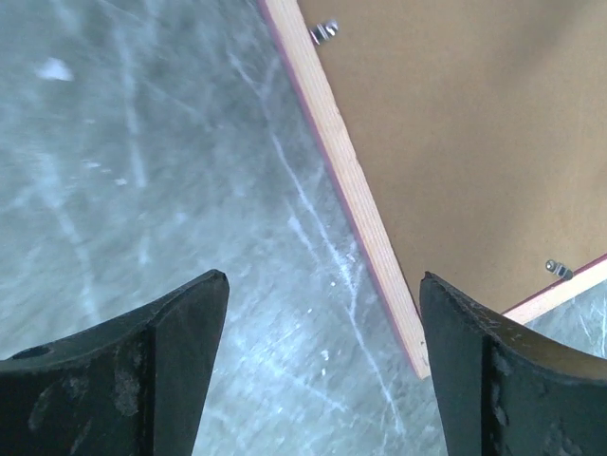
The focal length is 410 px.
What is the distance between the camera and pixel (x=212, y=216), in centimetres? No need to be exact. roughly 24 centimetres
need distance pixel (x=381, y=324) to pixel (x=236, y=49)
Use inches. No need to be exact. roughly 8 inches
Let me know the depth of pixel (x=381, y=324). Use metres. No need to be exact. roughly 0.28 metres
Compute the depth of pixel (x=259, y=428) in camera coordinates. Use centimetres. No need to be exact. roughly 28 centimetres
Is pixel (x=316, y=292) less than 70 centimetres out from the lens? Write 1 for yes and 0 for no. 1
